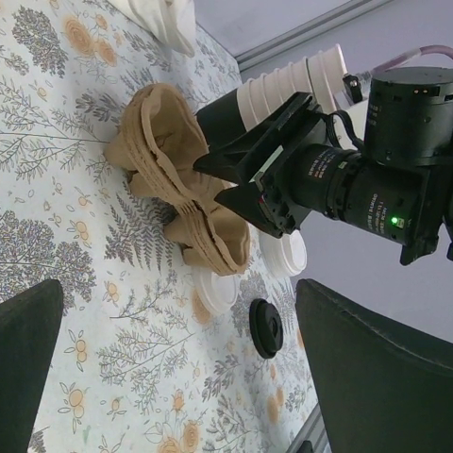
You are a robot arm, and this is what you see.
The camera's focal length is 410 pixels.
How far is the white lid seen at [218, 288] in front of your fingers, counting only the direction they point?
(1) 18.2 cm
(2) 39.0 cm
(1)
Say whether the arm needs to shift left or right to align with the white lid seen at [218, 288].
(1) left
(2) right
(2)
